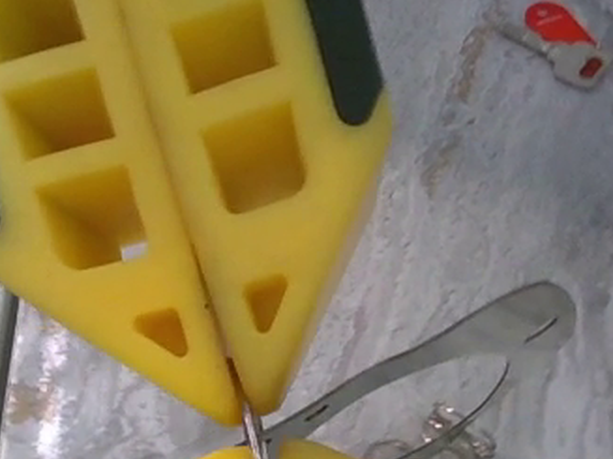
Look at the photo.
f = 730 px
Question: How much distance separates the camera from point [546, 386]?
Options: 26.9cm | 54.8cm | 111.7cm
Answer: 26.9cm

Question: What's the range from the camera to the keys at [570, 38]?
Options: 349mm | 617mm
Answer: 349mm

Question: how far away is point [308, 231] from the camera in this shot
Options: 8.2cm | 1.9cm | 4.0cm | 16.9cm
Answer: 8.2cm

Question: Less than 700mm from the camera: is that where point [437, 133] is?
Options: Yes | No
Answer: Yes

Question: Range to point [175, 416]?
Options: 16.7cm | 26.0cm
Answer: 26.0cm

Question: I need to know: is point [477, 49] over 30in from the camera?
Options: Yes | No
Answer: No

